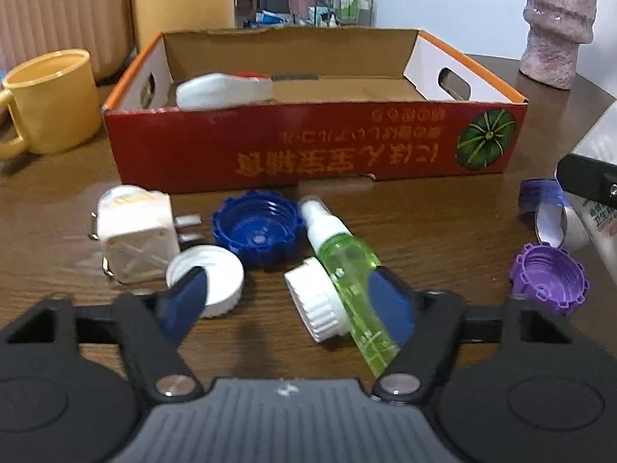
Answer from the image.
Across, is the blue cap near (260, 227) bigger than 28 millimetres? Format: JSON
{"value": true}
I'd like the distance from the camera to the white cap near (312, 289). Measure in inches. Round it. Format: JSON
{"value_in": 7}
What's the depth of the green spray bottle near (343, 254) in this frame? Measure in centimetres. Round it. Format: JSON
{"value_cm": 20}
